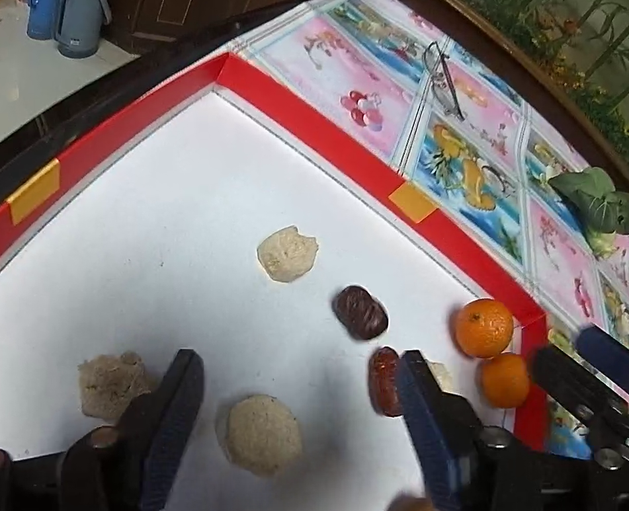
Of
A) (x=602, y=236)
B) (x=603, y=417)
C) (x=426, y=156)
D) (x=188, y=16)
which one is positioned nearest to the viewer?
(x=603, y=417)

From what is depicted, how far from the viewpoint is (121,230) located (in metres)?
0.14

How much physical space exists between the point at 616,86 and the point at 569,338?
1.19 metres

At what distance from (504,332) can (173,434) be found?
167 mm

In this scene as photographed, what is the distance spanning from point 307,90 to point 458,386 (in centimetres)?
21.0

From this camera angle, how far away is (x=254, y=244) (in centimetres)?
17.1

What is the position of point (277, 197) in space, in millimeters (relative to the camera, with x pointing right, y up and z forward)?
(-17, 27, 191)

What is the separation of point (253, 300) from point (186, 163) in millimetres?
70

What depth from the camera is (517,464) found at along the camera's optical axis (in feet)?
0.21

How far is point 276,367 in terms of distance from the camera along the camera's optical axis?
148 mm

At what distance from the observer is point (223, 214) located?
170 mm

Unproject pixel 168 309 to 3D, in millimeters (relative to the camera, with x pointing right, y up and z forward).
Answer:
(-52, -19, 138)

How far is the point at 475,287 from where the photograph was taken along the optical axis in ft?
0.78

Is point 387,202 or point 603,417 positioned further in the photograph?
point 387,202

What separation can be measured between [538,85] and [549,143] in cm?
73.4

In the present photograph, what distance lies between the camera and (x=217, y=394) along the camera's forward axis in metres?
0.13

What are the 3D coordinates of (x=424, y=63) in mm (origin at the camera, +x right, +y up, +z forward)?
(125, 215, 412)

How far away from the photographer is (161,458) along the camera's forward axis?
0.239 ft

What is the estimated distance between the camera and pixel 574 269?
35.6cm

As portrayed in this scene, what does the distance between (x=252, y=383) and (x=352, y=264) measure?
3.14 inches

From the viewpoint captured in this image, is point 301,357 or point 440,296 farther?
point 440,296

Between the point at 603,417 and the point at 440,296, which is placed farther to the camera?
the point at 440,296

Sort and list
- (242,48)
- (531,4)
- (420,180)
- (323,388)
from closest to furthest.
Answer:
1. (323,388)
2. (242,48)
3. (420,180)
4. (531,4)
